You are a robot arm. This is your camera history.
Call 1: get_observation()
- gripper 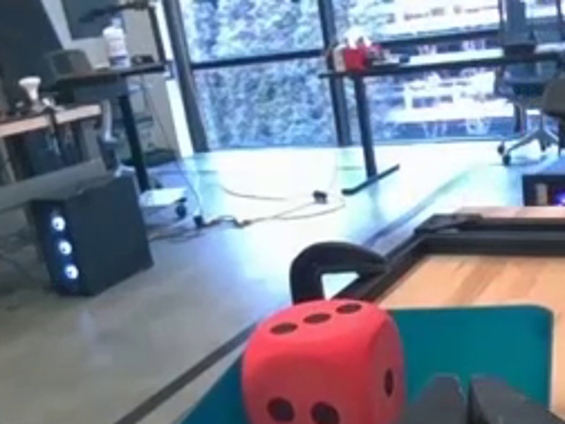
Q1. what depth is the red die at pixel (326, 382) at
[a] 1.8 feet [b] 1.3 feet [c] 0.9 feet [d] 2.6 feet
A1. b

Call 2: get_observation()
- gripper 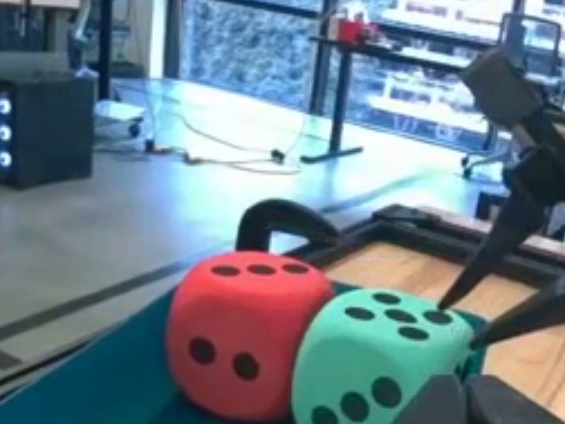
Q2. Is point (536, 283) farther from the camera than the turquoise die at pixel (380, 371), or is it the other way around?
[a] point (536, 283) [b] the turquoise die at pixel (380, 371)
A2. a

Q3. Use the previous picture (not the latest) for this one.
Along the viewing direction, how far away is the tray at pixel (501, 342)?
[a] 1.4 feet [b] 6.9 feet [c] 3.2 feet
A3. a

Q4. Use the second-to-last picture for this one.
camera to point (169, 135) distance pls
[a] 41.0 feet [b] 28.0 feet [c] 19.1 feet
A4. c

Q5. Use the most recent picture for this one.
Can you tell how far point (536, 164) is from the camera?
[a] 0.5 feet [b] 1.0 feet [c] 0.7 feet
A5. b

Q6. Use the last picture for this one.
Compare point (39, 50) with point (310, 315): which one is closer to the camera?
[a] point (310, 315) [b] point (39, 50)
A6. a

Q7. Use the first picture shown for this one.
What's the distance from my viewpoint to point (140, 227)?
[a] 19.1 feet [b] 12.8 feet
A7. b

